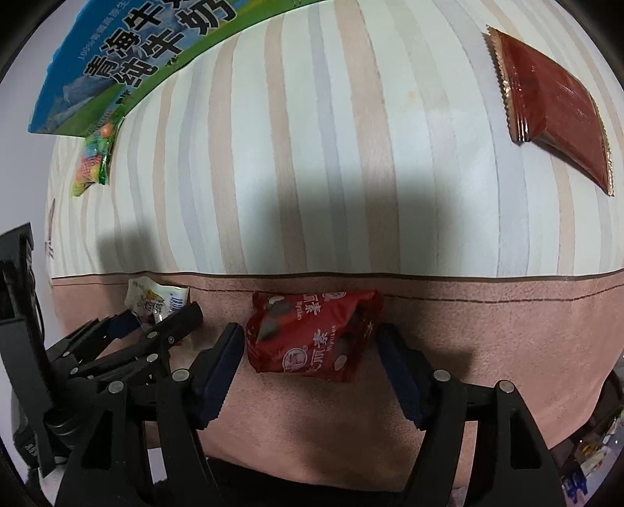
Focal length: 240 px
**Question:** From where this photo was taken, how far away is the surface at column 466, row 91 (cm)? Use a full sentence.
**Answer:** Along the camera's viewing axis, the surface at column 466, row 91 is 7.2 centimetres out.

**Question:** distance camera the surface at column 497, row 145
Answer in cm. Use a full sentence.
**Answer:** By my estimate, the surface at column 497, row 145 is 7.5 centimetres from the camera.

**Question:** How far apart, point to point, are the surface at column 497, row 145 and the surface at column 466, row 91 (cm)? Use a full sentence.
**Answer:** The real-world distance between the surface at column 497, row 145 and the surface at column 466, row 91 is approximately 3.0 centimetres.

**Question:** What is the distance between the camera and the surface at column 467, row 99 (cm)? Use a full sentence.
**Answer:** The camera is separated from the surface at column 467, row 99 by 7.3 centimetres.

